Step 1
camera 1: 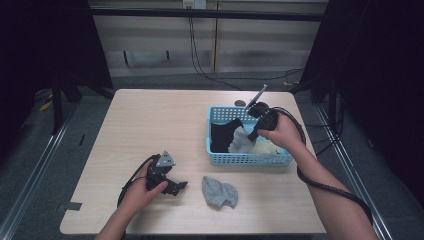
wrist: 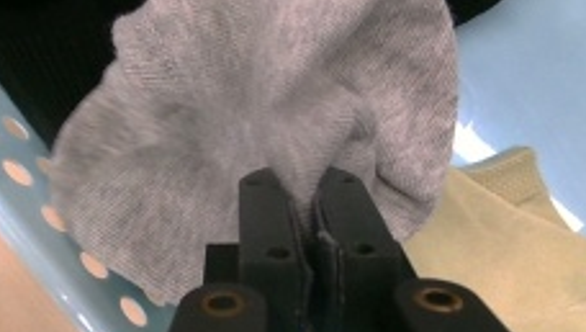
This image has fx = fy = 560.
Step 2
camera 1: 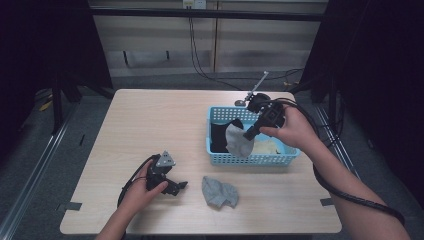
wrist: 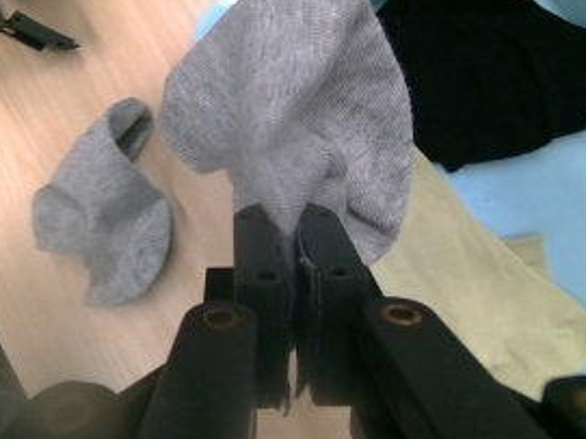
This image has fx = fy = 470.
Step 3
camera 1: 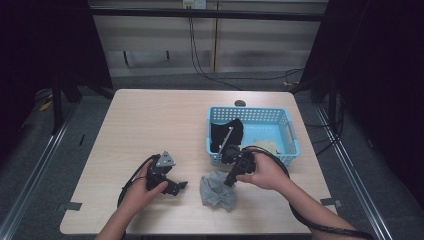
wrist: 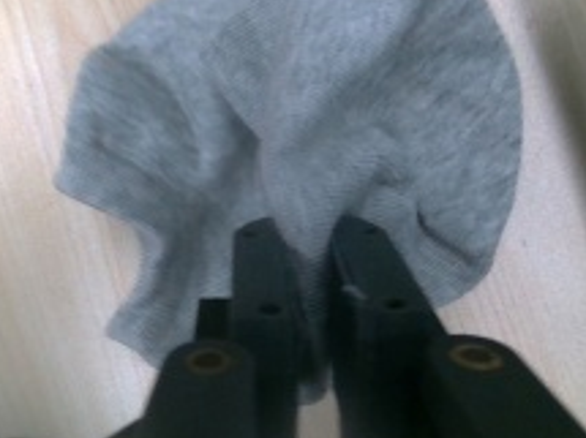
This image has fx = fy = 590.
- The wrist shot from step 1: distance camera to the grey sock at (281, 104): 0.119 m
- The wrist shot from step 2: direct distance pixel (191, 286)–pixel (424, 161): 0.159 m
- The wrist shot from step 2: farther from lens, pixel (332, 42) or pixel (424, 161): pixel (424, 161)
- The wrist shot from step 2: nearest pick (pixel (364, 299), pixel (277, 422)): pixel (364, 299)
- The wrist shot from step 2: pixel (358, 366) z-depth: 0.079 m
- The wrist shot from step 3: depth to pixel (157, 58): 0.139 m
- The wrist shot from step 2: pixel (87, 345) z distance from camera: 0.290 m
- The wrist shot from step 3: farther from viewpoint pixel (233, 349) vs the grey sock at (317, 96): the grey sock at (317, 96)
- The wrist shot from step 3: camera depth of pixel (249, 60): 0.128 m
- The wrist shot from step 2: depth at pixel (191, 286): 0.290 m
